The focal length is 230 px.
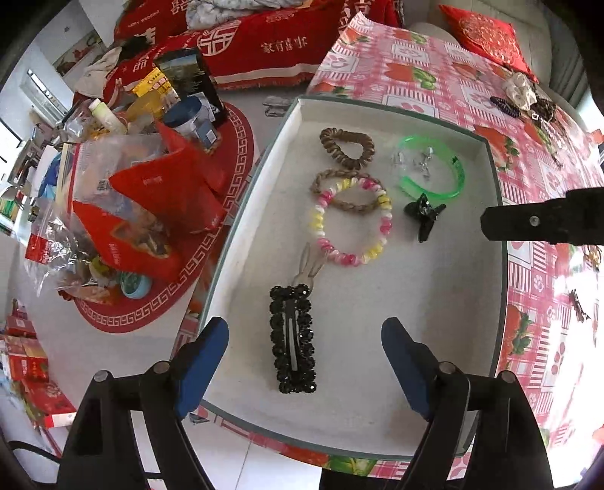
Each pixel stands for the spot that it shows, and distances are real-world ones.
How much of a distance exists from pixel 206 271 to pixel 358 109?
8.33 inches

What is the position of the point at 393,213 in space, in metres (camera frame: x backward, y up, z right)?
(-0.183, 0.037, 0.074)

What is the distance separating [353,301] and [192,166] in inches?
11.09

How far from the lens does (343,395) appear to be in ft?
0.482

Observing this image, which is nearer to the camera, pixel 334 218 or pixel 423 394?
pixel 423 394

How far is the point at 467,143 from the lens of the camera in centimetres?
18.0

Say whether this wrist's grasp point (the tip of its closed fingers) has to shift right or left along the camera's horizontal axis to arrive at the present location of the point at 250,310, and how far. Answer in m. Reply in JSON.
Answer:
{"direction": "left", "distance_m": 0.042}

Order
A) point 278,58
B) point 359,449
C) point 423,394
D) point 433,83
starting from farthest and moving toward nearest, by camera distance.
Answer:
point 278,58, point 433,83, point 359,449, point 423,394

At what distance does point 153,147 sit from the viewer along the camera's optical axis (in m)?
0.383

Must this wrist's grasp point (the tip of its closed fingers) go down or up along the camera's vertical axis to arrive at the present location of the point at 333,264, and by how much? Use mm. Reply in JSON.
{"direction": "up", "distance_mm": 30}

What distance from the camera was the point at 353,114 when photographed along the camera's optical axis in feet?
0.676

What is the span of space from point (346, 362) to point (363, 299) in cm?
4.8

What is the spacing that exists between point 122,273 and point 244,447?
657mm

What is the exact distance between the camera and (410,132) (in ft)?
0.657

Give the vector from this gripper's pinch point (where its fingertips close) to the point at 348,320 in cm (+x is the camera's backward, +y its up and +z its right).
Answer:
(-3.2, -1.1, 3.2)

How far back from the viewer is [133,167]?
10.17 inches

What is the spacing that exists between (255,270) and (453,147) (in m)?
0.237

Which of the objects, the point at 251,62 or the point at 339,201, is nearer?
the point at 339,201

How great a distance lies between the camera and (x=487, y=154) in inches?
6.50

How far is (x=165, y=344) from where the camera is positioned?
0.386 m

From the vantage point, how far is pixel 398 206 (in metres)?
0.184

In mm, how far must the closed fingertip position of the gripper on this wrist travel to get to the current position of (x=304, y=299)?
29

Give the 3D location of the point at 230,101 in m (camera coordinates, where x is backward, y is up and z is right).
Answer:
(-1.035, 0.873, -0.411)

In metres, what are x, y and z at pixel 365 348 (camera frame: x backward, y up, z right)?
(-0.156, -0.065, 0.044)

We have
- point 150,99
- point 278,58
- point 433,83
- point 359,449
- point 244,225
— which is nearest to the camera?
point 359,449

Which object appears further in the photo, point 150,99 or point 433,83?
point 150,99

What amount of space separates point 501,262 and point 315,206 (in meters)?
0.159
